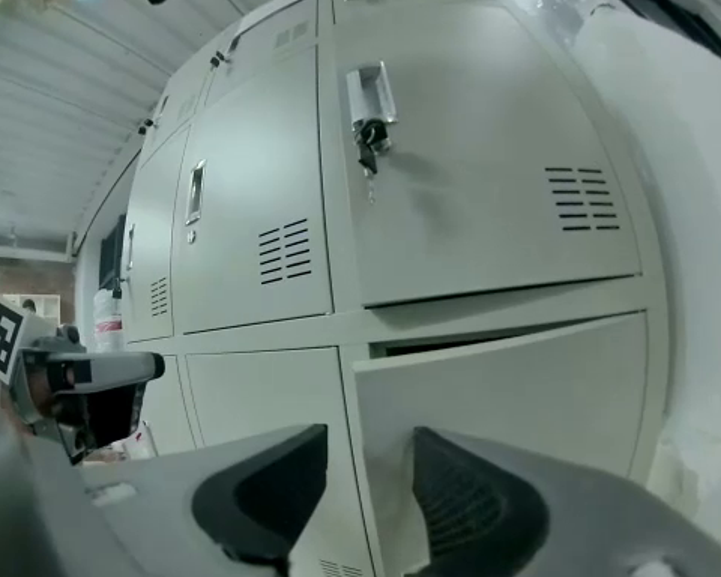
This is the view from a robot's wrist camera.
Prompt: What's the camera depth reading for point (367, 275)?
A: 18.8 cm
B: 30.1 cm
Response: A

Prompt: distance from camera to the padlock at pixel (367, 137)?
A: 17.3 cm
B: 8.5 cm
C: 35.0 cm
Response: A

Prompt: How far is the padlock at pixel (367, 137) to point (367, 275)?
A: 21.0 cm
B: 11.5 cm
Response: B

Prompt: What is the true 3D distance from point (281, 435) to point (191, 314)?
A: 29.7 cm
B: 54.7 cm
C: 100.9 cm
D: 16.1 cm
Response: A

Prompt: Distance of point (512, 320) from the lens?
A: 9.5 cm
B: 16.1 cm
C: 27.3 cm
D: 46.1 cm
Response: B

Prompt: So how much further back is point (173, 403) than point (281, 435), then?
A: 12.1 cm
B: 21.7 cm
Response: B

